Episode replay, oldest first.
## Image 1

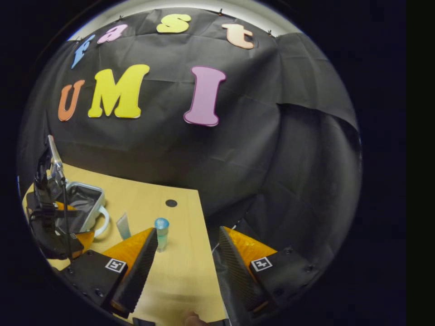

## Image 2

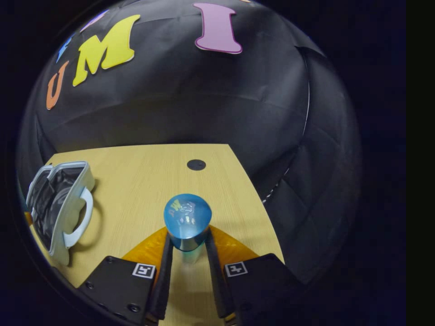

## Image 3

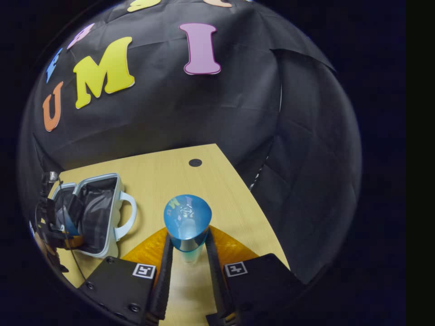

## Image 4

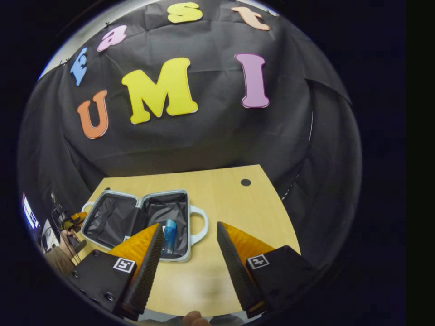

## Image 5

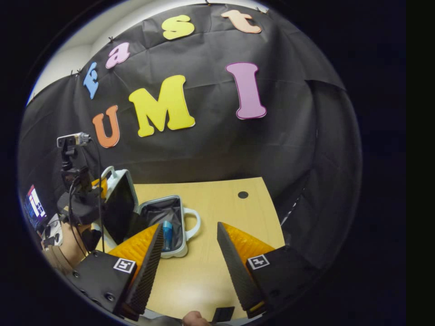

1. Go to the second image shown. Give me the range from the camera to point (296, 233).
approximately 63.2 centimeters
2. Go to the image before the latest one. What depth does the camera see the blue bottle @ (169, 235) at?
approximately 42.8 centimeters
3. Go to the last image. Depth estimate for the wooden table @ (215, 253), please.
approximately 44.1 centimeters
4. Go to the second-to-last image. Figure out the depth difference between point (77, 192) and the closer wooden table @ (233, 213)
approximately 13.5 centimeters
